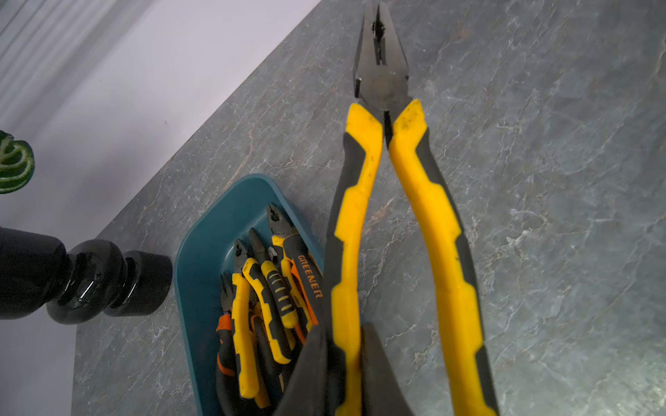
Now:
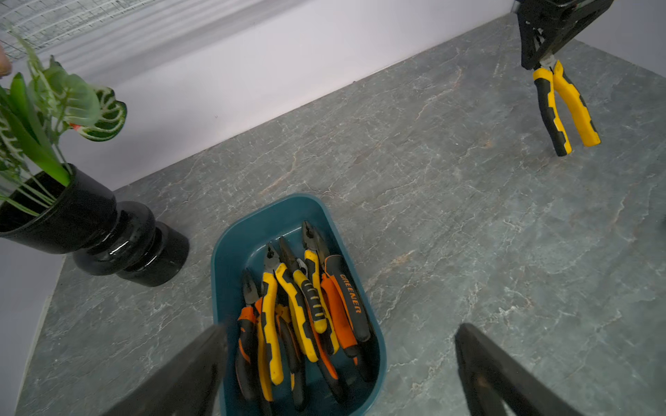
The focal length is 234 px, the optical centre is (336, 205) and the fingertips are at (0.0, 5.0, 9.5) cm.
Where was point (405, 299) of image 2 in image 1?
[392, 259]
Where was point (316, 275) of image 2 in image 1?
[285, 261]
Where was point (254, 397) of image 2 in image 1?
[237, 414]
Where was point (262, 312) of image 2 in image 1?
[233, 318]
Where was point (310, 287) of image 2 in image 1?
[276, 278]
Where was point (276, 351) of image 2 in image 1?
[246, 361]
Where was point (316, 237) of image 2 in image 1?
[281, 218]
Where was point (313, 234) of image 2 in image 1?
[278, 216]
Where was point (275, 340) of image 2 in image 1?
[245, 348]
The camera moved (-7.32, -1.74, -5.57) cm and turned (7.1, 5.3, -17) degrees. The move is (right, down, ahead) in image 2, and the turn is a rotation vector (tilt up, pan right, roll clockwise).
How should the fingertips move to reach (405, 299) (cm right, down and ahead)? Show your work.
Match in image 1: (392, 259)
Lens distortion: small
Without the rotation = (392, 259) rotated by (-7.1, -5.3, 17) degrees = (349, 301)
Disparity in x = 349 - 405 = -56 px
Pixels from centre = 349 - 336 = 13 px
Depth = (focal length * move right - pixels from centre * move ahead) / disparity = (234 * (-7.32) - 13 * (-5.57)) / (-56) = (-1712.88 - (-72.41)) / (-56) = -1640.47 / (-56) = 29.3 cm
Right of the camera ≈ 8.7 cm
Down from the camera ≈ 11.1 cm
From the fingertips = (right, down, depth) - fingertips = (8.7, 11.1, 29.3) - (0.0, 5.0, 9.5) = (8.7, 6.1, 19.8) cm
Is that point where the fingertips would close? no
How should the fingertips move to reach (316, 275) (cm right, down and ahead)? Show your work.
Match in image 1: (285, 261)
Lens distortion: small
Without the rotation = (285, 261) rotated by (-7.1, -5.3, 17) degrees = (240, 272)
Disparity in x = 240 - 316 = -76 px
Pixels from centre = 240 - 336 = -96 px
Depth = (focal length * move right - pixels from centre * move ahead) / disparity = (234 * (-7.32) - (-96) * (-5.57)) / (-76) = (-1712.88 - 534.72) / (-76) = -2247.6 / (-76) = 29.6 cm
Right of the camera ≈ -2.4 cm
Down from the camera ≈ 8.3 cm
From the fingertips = (right, down, depth) - fingertips = (-2.4, 8.3, 29.6) - (0.0, 5.0, 9.5) = (-2.4, 3.3, 20.1) cm
Is that point where the fingertips would close? no
